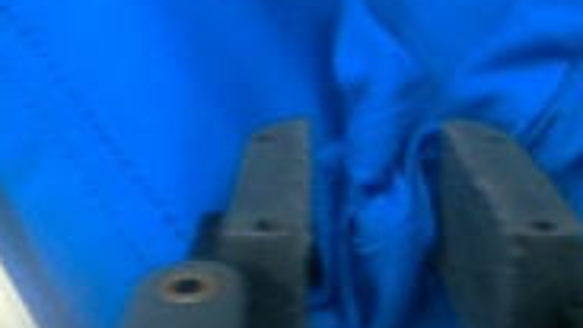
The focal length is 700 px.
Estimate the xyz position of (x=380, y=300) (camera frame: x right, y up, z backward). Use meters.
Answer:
(0.012, -0.018, -0.091)

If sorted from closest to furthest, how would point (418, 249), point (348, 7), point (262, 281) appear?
point (262, 281) < point (418, 249) < point (348, 7)

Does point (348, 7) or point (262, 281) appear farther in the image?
point (348, 7)

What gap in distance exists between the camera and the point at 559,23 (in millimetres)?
106

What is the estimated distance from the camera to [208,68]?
0.356 feet

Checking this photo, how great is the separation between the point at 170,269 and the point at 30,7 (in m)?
0.06

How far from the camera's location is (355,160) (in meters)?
0.10

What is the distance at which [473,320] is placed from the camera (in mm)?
83

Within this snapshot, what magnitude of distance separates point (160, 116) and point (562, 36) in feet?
0.20

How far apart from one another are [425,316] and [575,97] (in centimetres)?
3.9

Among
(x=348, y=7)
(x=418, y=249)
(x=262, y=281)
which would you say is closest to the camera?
(x=262, y=281)

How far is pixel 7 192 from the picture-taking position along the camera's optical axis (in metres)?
0.10

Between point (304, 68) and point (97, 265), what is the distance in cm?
4.8

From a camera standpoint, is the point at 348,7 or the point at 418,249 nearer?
the point at 418,249

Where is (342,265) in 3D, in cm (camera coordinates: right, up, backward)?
(0.7, -1.3, -9.2)

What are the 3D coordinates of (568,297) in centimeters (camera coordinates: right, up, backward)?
(2.9, -1.4, -7.2)

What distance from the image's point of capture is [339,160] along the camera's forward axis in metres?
0.10

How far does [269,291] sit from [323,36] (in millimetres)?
64

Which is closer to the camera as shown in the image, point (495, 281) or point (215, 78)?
point (495, 281)

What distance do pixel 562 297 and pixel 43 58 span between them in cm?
7.9

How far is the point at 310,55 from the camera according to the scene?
12.1 cm

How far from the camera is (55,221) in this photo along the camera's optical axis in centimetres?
9.5

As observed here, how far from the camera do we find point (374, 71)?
0.11 m
